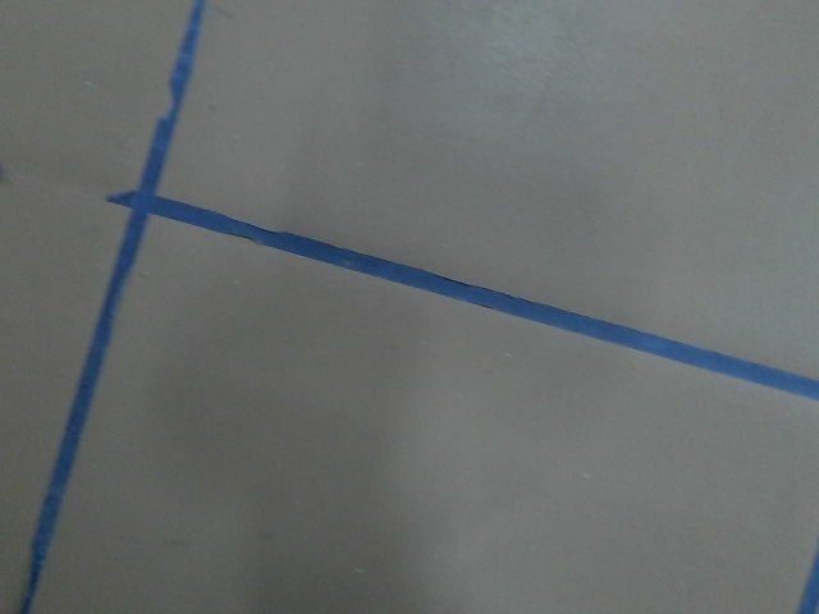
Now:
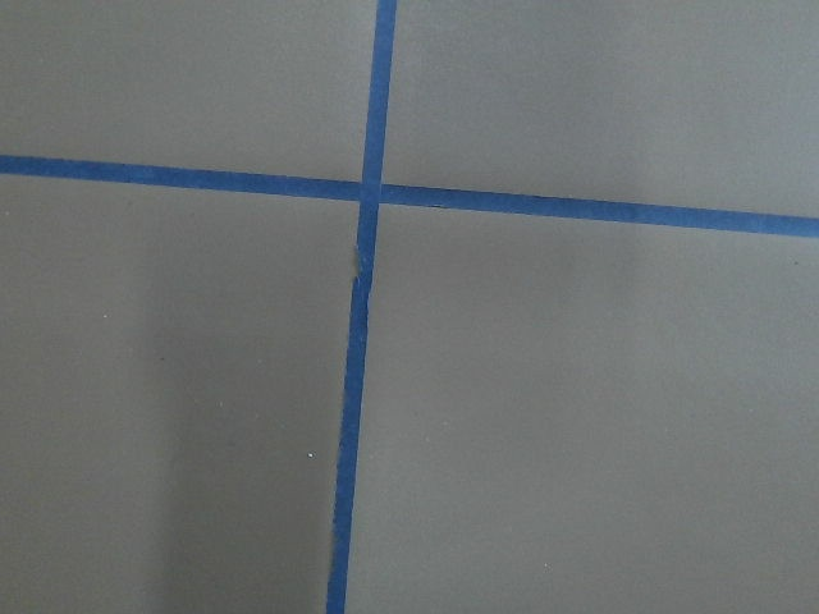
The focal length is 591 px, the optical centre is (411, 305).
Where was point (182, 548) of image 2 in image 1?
out of view
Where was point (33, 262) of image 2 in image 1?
[522, 406]
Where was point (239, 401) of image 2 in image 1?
[698, 579]
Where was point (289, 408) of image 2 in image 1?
[744, 595]
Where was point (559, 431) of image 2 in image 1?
out of view
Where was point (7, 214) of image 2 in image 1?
[504, 353]
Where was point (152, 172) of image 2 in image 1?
[658, 339]
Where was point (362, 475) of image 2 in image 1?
out of view
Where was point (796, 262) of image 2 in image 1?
out of view
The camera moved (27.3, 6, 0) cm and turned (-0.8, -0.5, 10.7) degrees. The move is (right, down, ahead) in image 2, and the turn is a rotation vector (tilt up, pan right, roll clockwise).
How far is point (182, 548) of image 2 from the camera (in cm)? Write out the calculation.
Match in image 1: out of view, so can't triangulate
Depth ≈ 31.8 cm
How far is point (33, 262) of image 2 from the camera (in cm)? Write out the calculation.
Match in image 1: (522, 406)
Lens distortion: small
Corrected for the turn = (522, 406) rotated by (0.8, 0.5, -10.7) degrees = (543, 375)
Shift in x = 543 - 33 = 510 px
Pixels from centre = 543 - 411 = 132 px
Depth = (focal length × move right - pixels from centre × move ahead) / shift = (591 × 27.3 - 132 × 0) / 510 = (16134.3 - 0) / 510 = 16134.3 / 510 = 31.6 cm
